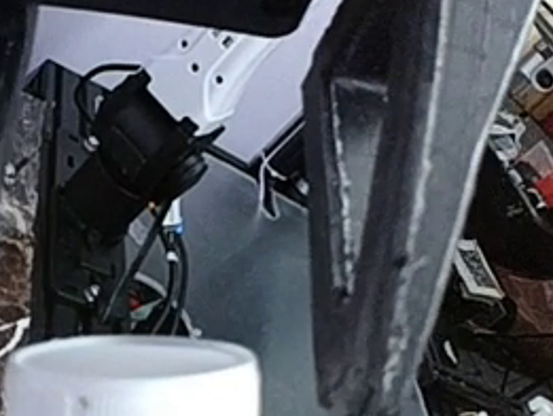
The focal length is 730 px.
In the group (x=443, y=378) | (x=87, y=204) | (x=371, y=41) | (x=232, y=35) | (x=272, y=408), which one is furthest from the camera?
(x=443, y=378)

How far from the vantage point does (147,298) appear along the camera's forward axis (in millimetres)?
579

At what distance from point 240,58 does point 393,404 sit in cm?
41.4

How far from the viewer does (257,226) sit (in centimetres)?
80.4

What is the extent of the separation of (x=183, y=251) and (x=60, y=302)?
0.157m

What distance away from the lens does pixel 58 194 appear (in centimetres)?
57.5

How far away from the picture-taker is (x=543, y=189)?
387.5 centimetres

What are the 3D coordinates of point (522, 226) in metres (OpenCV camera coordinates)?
(1.246, 0.080, 3.551)

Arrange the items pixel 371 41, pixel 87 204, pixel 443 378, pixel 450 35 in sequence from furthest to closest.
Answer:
pixel 443 378 > pixel 87 204 > pixel 371 41 > pixel 450 35

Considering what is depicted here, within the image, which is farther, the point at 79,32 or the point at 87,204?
the point at 79,32

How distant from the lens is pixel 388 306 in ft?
0.262

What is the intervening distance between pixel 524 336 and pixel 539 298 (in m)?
0.357

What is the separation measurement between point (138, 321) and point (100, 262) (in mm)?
56

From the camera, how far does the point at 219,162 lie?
83.3 cm

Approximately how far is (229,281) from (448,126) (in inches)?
24.35

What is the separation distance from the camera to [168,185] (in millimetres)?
517

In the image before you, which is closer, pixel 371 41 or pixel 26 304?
pixel 371 41

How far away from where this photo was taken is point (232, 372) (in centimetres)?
7.4

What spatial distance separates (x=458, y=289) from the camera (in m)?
3.100

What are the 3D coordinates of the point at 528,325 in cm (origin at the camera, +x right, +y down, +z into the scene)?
(126.9, 55.9, 346.3)

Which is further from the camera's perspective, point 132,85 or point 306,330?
point 306,330

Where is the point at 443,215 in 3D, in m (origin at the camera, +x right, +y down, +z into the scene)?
(0.019, 0.001, 0.080)

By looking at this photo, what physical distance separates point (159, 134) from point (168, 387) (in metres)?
0.440
